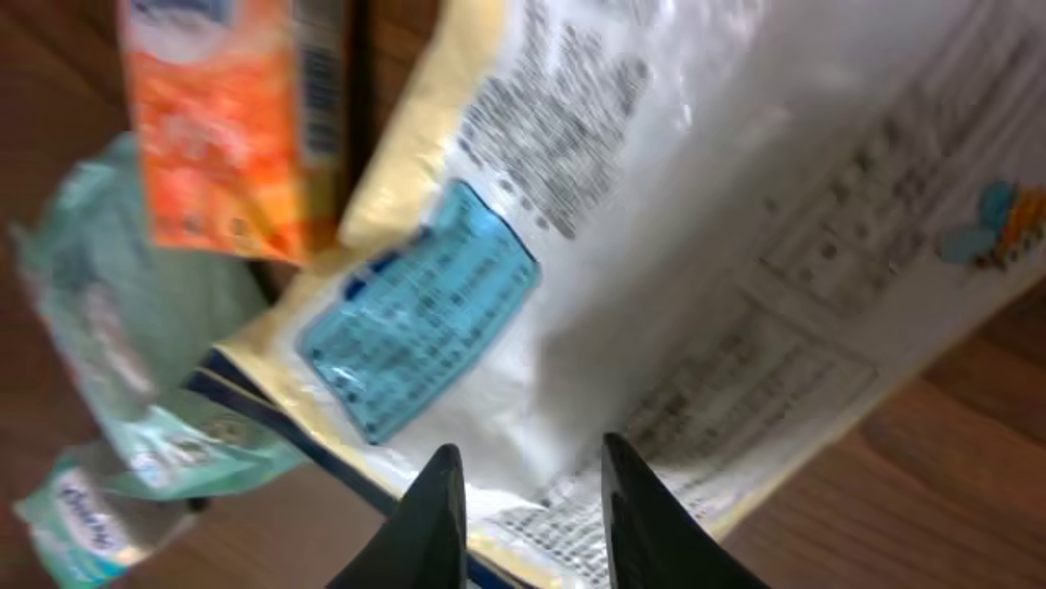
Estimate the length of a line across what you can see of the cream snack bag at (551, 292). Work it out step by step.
True size ≈ 15.5 cm
Edges: (288, 292), (1020, 292)
Size in pixels = 1020 - 288 = 732 px
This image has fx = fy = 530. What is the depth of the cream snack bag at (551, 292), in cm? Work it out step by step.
Distance from the camera = focal length * true size / size in pixels = 530 * 15.5 / 732 = 11.2 cm
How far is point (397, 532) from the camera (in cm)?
6.2
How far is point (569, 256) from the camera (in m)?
0.113
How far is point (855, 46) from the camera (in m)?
0.097
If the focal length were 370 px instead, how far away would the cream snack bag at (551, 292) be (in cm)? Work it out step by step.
Distance from the camera = focal length * true size / size in pixels = 370 * 15.5 / 732 = 7.8 cm
